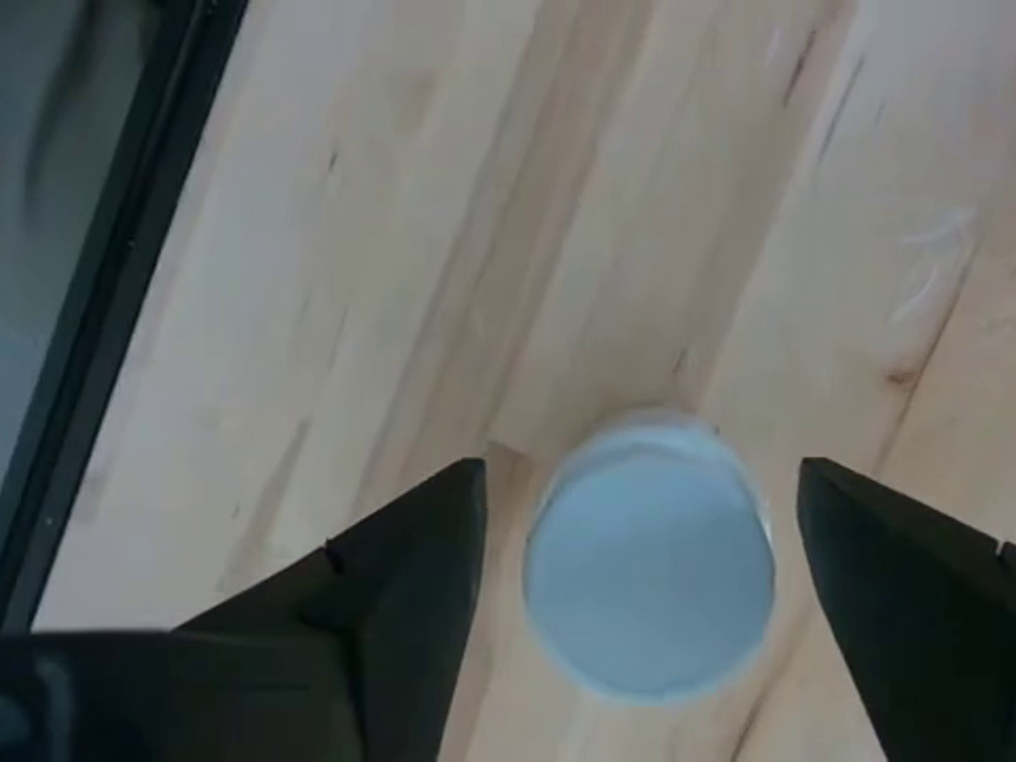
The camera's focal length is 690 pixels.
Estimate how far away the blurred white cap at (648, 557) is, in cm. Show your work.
Physical size: about 3.6 cm
Edges: (525, 557), (773, 557)
Size in the image = 773 - 525 = 248 px
Distance from the camera = focal length * physical size / size in the image = 690 * 3.6 / 248 = 10.0 cm
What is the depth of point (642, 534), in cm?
10.0
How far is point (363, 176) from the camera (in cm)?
18.0
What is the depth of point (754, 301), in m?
0.169
